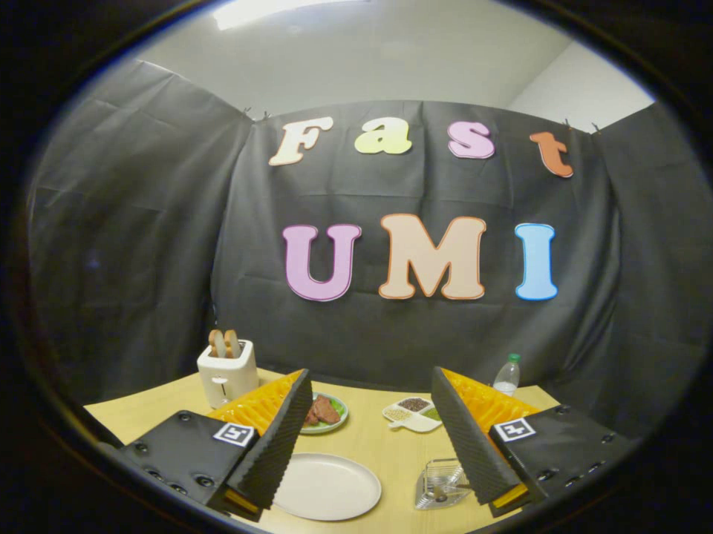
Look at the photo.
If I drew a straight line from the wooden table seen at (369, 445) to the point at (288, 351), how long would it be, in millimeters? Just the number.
590
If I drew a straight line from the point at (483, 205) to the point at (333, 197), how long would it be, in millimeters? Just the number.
570
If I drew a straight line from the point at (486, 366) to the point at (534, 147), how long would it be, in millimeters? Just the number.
1087
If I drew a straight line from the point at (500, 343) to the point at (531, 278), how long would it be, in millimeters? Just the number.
294
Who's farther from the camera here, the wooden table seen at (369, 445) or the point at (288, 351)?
point at (288, 351)
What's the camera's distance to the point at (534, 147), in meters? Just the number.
0.739
